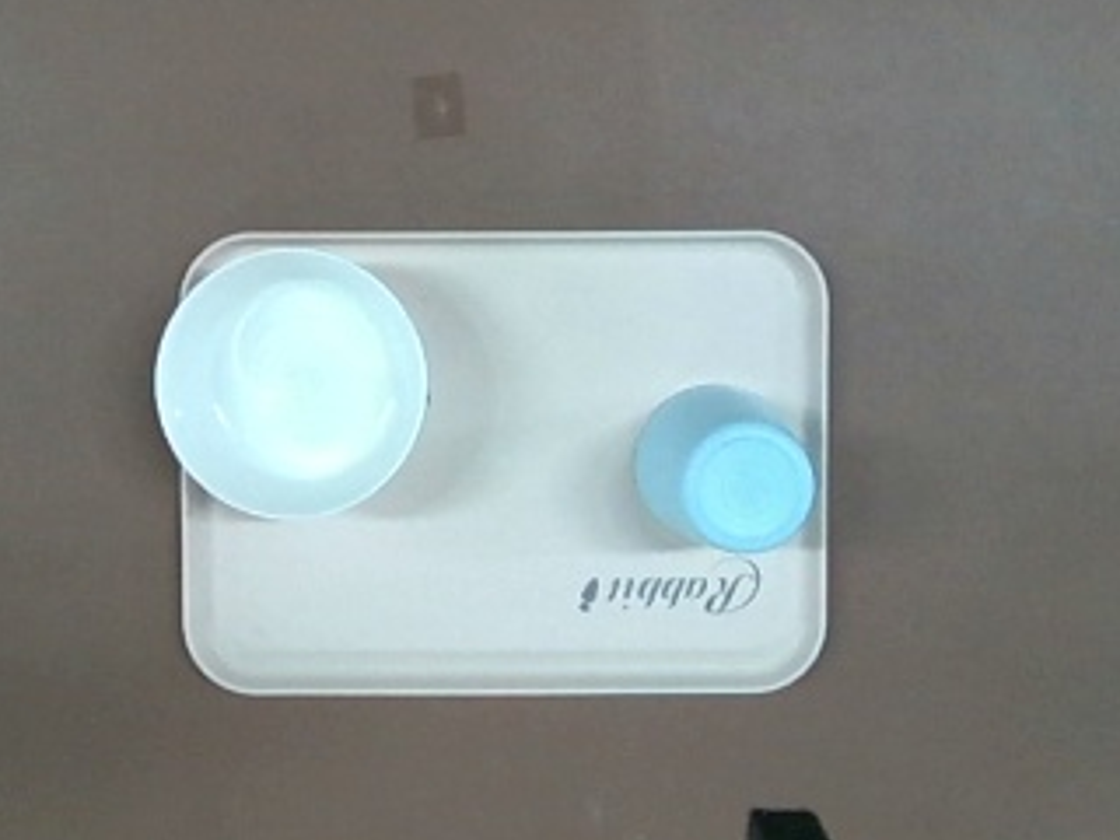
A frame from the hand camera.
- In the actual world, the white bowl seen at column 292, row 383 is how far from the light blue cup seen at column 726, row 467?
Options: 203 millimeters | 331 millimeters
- 203 millimeters
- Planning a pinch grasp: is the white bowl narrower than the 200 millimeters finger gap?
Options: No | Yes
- Yes
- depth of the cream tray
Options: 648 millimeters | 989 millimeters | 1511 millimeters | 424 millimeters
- 648 millimeters
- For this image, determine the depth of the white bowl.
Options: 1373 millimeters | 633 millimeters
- 633 millimeters
